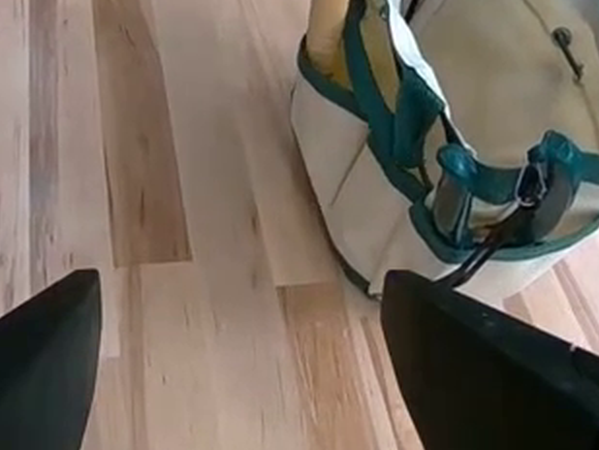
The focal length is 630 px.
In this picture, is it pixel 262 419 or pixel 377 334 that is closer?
pixel 262 419

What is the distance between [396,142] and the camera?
27.8 cm

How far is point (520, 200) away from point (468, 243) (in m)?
0.035

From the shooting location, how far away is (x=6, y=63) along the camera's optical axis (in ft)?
1.248

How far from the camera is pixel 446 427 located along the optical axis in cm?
9.1

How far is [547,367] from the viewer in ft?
0.248

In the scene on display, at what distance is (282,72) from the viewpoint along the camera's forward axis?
44.3 cm

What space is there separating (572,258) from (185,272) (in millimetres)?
247

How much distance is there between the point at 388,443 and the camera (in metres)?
0.331

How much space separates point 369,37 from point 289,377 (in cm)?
17.2

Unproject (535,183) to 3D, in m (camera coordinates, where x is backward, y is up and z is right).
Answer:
(-0.227, 0.015, 0.078)

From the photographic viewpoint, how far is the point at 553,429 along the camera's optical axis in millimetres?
71

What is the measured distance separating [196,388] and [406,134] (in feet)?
0.520

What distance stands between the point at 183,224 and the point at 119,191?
43 millimetres

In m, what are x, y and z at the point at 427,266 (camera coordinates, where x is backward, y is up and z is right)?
(-0.292, -0.018, 0.055)

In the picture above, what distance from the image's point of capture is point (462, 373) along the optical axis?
0.087 meters

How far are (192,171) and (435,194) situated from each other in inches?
6.54

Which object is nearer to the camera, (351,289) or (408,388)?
(408,388)

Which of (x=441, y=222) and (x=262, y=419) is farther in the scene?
(x=262, y=419)

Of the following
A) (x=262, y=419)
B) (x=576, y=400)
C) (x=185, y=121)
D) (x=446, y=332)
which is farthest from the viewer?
(x=185, y=121)

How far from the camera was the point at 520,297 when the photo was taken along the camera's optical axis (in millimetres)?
401

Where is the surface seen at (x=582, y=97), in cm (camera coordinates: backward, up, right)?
(-33.4, 6.4, 13.8)

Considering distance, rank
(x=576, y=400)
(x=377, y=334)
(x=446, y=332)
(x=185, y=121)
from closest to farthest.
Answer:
(x=576, y=400) < (x=446, y=332) < (x=377, y=334) < (x=185, y=121)
